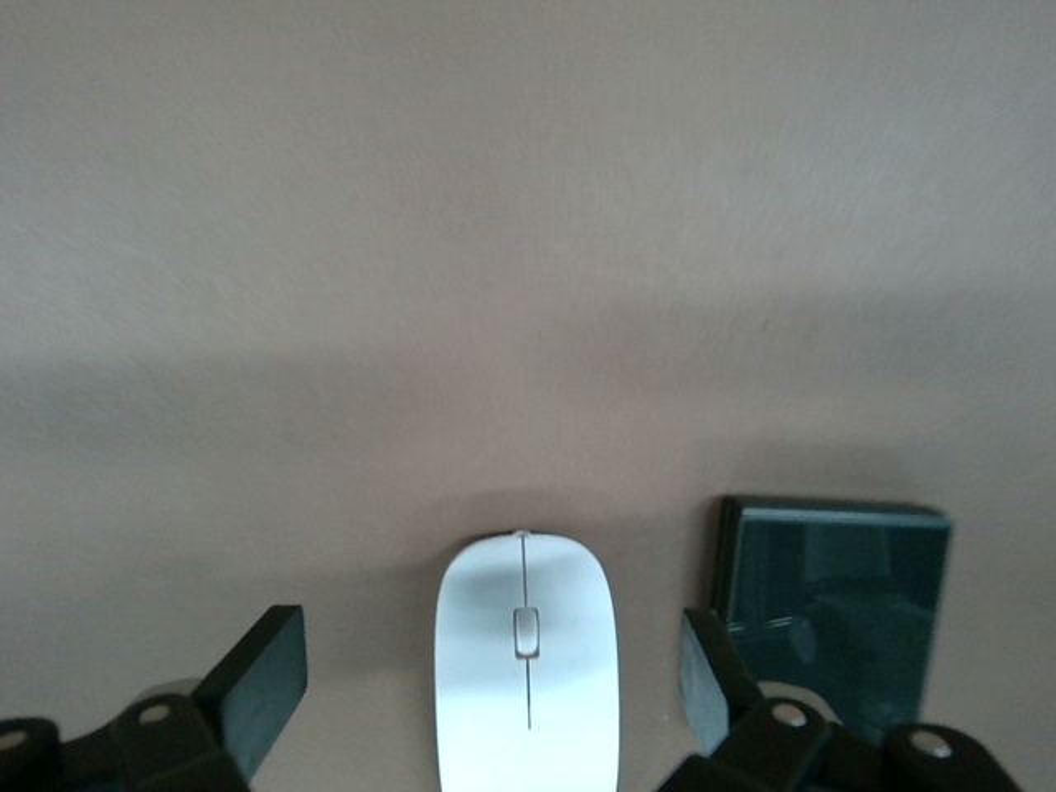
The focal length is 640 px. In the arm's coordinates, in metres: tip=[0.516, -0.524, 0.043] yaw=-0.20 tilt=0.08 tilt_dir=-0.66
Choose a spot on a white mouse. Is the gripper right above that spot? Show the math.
White mouse: at (528, 670)
Going straight down, the gripper lands at: (492, 596)
Gap right in the picture ≈ 0.011 m
Gap up in the picture ≈ -0.022 m
Picture right, in the arm's axes = (cos(yaw), sin(yaw)) = (cos(-0.20), sin(-0.20)) = (0.980, -0.199)
Picture up, in the arm's axes = (-sin(yaw), cos(yaw)) = (0.199, 0.980)
Move = gap right × picture right + gap up × picture up = 0.011 × (0.980, -0.199) + (-0.022) × (0.199, 0.980) = (0.006, -0.024) m
Goal = tip + move = (0.516, -0.524) + (0.006, -0.024) = (0.522, -0.548) m
Distance to move = √(0.006² + (-0.024)²) = 0.025 m
Lined up (within 0.02 m)? 0.025 ≥ 0.02, so no
